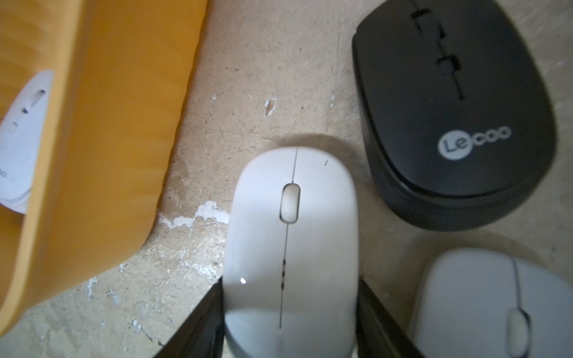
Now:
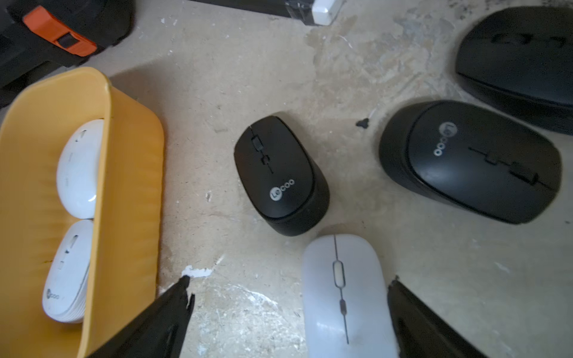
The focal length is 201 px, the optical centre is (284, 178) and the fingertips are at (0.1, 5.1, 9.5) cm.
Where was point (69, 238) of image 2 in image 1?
[31, 92]
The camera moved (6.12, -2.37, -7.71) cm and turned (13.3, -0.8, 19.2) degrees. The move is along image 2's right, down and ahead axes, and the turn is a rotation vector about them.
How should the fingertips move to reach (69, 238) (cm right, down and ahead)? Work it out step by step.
Same point in image 1: (31, 92)
Lens distortion: small
Without the rotation = (31, 92) rotated by (-13.3, 0.8, -19.2) degrees = (37, 225)
Parallax in x = 37 - 69 = -32 px
Pixels from centre = 37 - 284 = -247 px
Depth = (focal length × move right - pixels from centre × move ahead) / parallax = (201 × 6.12 - (-247) × (-7.71)) / (-32) = (1230.12 - 1904.37) / (-32) = -674.25 / (-32) = 21.1 cm
Right of the camera ≈ -22.6 cm
Down from the camera ≈ 5.9 cm
Offset = (right, down, depth) - fingertips = (-22.6, 5.9, 21.1) - (0.1, 5.1, 9.5) = (-22.7, 0.8, 11.6) cm
Between the fingers? no
